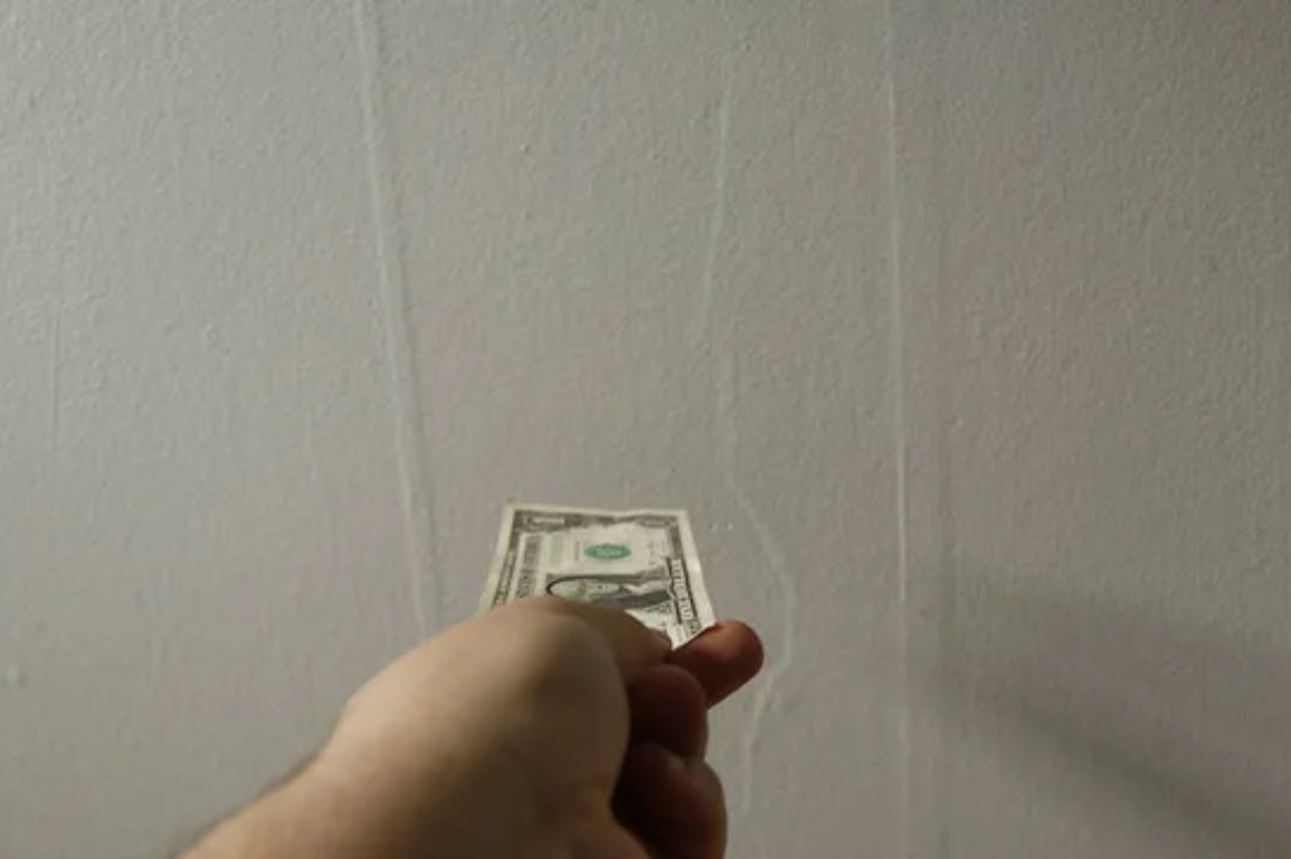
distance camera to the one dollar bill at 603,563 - 0.676 metres
